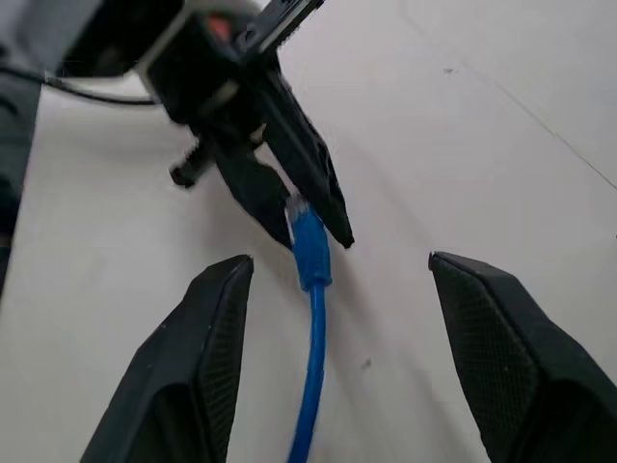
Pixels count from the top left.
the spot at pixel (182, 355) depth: 0.06 m
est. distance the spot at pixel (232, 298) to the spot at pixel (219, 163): 0.09 m
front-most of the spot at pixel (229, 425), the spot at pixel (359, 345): the spot at pixel (229, 425)
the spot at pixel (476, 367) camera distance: 0.08 m
